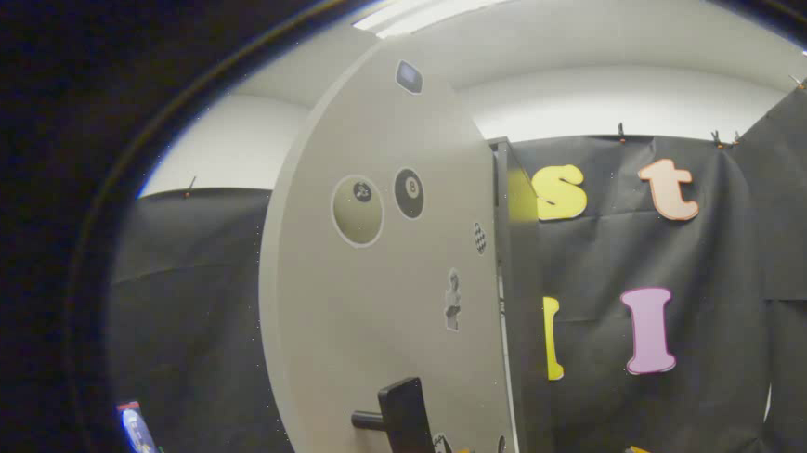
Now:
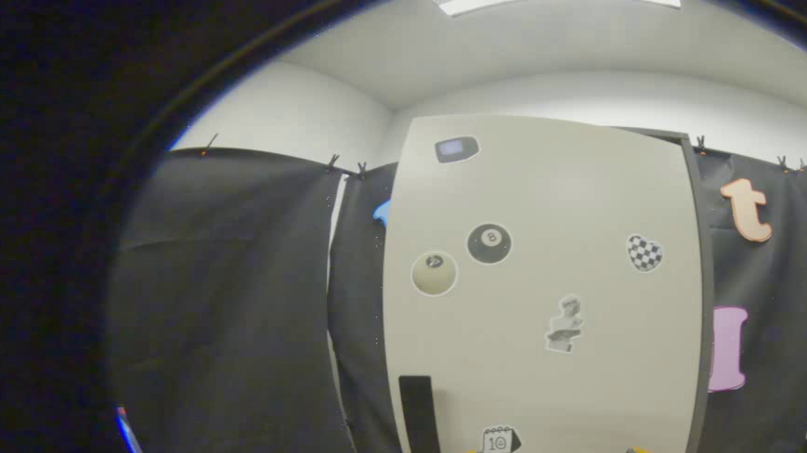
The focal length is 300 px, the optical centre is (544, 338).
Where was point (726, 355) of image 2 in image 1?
[650, 337]
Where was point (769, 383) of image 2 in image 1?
[711, 365]
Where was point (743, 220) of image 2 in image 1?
[663, 200]
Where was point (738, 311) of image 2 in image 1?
[660, 291]
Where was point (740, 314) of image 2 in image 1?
[662, 294]
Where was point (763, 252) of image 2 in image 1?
[690, 231]
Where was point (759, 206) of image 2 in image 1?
[683, 184]
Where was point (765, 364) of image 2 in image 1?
[702, 345]
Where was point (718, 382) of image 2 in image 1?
[642, 365]
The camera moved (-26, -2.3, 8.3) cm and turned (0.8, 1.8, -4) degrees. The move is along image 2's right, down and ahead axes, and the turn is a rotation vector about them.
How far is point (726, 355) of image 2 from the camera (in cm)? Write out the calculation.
Same point in image 1: (650, 337)
Lens distortion: too large to triangulate
Depth by eye ≈ 79.8 cm
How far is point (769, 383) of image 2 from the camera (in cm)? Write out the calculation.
Same point in image 1: (711, 365)
Lens distortion: too large to triangulate
Depth by eye ≈ 77.6 cm
